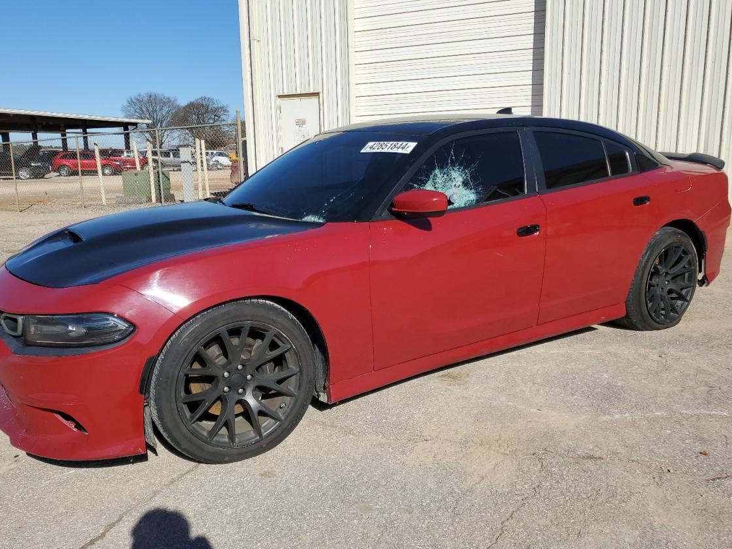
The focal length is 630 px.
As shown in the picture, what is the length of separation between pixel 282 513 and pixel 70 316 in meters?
1.16

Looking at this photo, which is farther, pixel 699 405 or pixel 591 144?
pixel 591 144

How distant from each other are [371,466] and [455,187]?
157 cm

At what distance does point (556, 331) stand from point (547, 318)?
152 millimetres

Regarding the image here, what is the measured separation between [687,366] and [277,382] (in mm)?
2602

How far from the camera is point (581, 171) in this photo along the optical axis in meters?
4.02

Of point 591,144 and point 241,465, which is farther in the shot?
point 591,144

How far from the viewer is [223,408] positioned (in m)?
2.82

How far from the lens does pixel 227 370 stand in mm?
2788

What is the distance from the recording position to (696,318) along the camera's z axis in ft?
16.2

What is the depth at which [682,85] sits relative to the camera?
9.61m

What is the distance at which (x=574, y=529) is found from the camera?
2.35m

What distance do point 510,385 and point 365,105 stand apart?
9.05m

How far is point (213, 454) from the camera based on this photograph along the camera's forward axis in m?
2.80

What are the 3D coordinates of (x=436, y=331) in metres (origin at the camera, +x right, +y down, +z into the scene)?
(0.38, 0.30, 3.37)

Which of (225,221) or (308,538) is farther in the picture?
(225,221)

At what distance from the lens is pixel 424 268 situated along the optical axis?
3234 mm

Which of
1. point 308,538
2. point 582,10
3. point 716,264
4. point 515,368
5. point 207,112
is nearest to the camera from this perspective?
point 308,538

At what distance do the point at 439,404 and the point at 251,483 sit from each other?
1.19 m

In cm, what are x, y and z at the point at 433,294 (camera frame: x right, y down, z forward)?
(35, 11, 329)

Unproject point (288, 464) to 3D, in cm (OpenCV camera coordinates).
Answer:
(-35, 86, 287)

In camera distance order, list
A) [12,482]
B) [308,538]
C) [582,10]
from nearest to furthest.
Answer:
[308,538] < [12,482] < [582,10]

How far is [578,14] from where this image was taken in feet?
32.6
